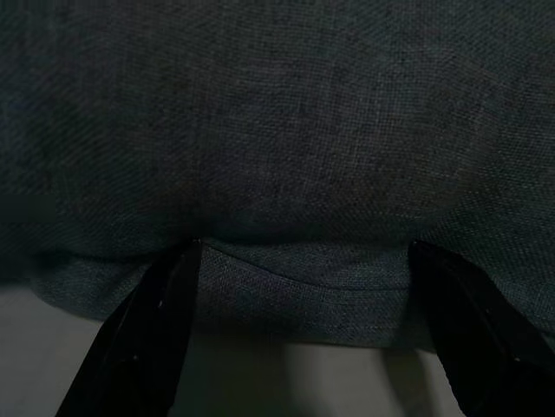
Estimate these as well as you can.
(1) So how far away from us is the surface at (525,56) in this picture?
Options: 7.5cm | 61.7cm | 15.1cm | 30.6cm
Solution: 7.5cm
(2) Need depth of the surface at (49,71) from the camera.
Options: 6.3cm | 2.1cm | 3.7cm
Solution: 6.3cm
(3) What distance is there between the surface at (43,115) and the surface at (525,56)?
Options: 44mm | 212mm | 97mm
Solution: 97mm
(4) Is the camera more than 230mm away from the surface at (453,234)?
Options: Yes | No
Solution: No
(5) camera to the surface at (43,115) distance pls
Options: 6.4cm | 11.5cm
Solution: 6.4cm
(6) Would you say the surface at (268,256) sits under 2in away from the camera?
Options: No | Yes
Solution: No
